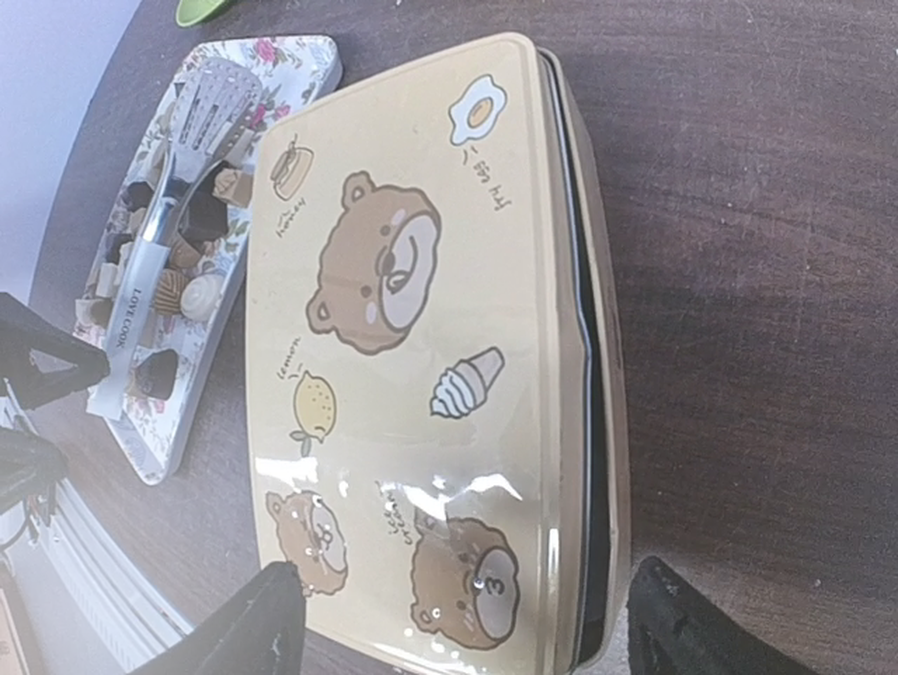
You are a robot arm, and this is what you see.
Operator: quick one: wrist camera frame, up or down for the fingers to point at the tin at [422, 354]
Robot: Up.
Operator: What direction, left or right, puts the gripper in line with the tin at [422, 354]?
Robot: Left.
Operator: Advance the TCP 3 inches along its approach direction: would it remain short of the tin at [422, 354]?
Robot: No.
